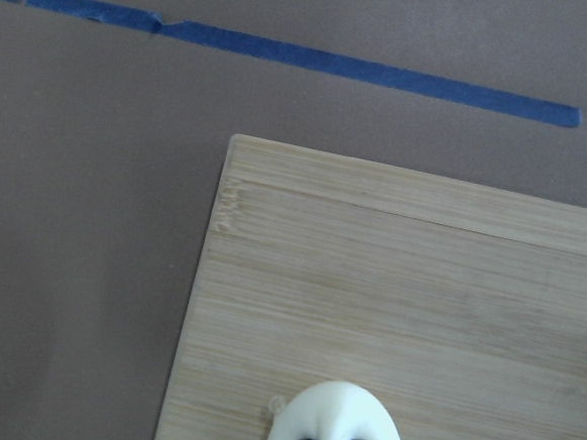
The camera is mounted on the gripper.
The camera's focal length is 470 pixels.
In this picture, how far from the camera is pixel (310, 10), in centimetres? Approximately 21.7 centimetres.
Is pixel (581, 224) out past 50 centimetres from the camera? No.
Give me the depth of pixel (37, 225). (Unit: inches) Around 8.1 inches.
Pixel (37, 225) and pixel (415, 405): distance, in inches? Somewhere around 6.9 inches.
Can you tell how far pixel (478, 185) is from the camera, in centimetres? Estimated at 19.1 centimetres.
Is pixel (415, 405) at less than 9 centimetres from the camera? No.
